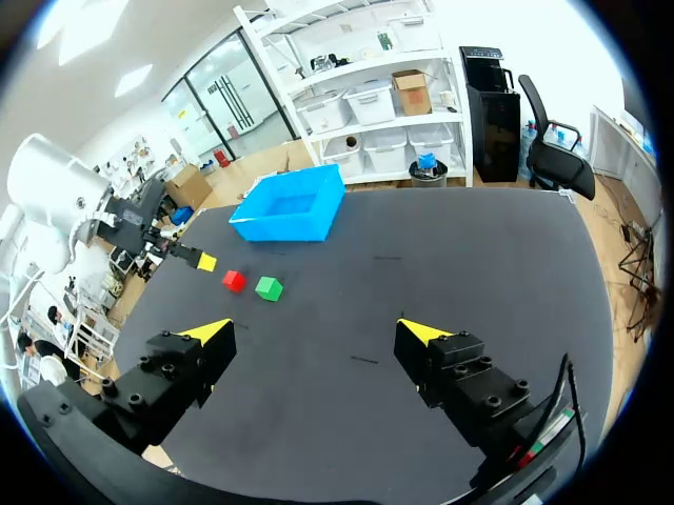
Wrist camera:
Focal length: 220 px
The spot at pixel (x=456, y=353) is 19.1cm above the table.
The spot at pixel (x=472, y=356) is 18.5cm above the table.
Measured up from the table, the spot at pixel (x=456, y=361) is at 18.8cm.
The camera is 27.4cm above the table.
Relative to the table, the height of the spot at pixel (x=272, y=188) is 4.2cm.
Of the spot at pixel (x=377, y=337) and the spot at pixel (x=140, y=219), the spot at pixel (x=377, y=337) is lower.
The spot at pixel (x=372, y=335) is 0.0cm above the table.
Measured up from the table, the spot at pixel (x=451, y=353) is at 19.2cm.
